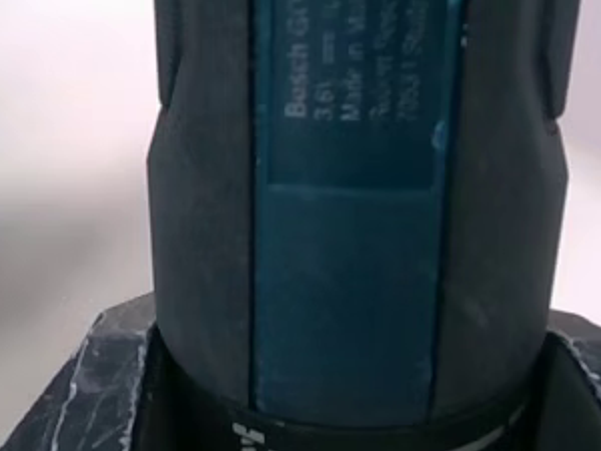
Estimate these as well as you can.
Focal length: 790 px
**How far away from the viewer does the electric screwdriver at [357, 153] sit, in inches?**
2.4 inches.

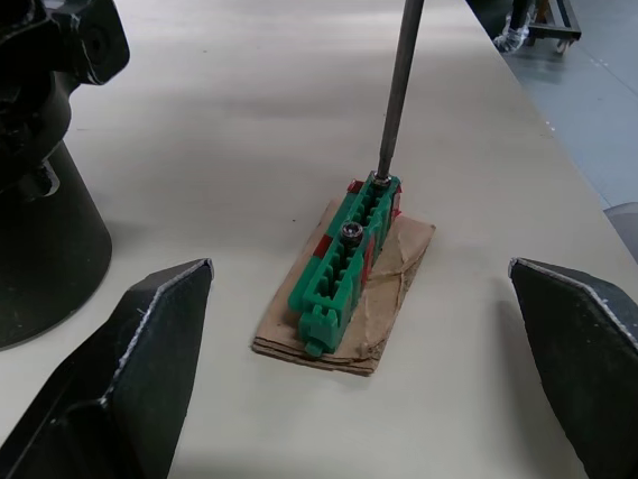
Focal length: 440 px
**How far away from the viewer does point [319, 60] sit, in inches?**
7.7 inches.

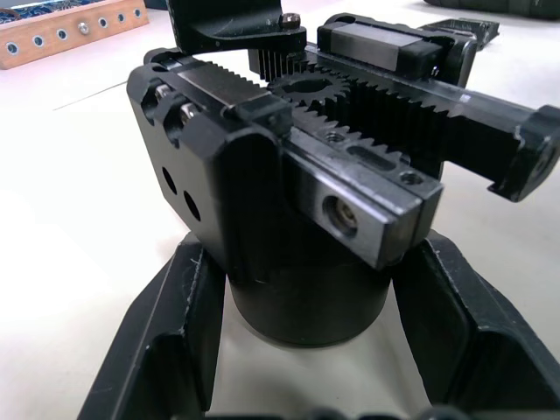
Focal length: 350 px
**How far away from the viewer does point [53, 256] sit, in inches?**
5.0 inches.

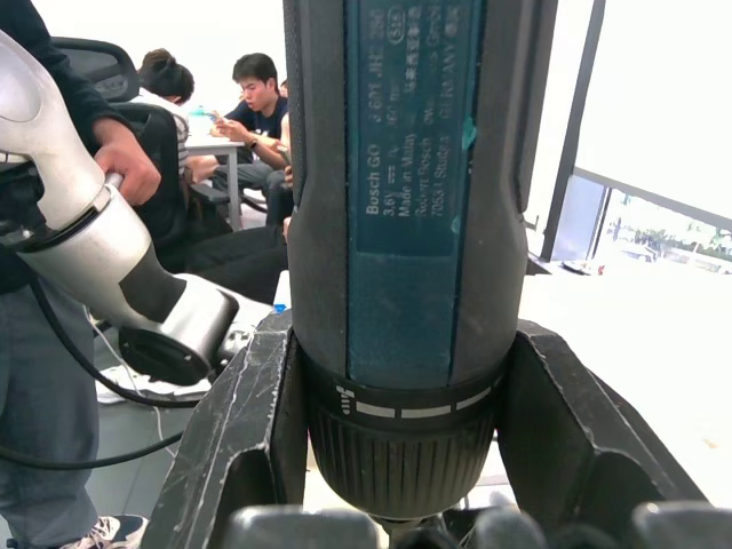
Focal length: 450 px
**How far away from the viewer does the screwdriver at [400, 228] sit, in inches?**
2.4 inches.

